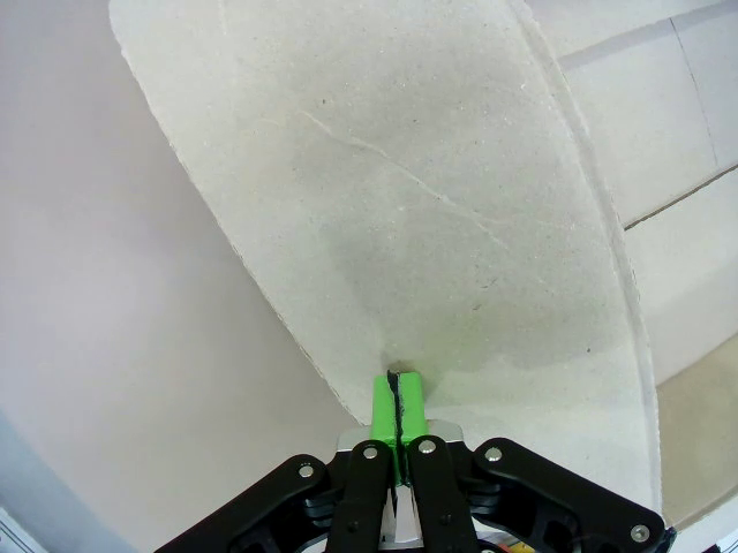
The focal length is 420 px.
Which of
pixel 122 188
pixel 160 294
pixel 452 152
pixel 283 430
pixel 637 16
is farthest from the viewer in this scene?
pixel 283 430

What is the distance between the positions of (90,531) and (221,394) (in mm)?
347

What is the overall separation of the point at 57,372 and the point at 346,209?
287mm

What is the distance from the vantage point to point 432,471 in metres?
0.088

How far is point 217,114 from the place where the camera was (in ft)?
0.354

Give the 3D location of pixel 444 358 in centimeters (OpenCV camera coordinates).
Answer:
(2.5, 2.5, 13.2)

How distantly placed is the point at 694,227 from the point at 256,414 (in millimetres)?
295

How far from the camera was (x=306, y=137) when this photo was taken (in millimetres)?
108

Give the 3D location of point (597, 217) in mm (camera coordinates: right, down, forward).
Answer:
(65, -18, 104)

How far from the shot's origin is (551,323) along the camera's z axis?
11.9cm

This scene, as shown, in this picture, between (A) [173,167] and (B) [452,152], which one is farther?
(A) [173,167]

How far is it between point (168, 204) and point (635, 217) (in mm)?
251

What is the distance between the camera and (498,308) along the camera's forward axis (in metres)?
0.121

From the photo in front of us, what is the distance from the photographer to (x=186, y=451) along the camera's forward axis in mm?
272

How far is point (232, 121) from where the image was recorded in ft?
0.356

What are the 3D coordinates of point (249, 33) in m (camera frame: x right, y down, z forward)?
(-0.032, -0.067, 0.096)

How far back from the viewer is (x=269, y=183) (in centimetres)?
11.5

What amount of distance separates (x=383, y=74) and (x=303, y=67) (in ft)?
0.069

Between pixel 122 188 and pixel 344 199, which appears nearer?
pixel 344 199

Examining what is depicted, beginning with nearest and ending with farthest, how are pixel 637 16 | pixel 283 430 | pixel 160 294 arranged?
pixel 637 16 < pixel 160 294 < pixel 283 430

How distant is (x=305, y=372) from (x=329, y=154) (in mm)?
158

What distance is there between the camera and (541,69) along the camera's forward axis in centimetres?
8.9

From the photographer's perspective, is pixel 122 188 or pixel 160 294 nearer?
pixel 122 188
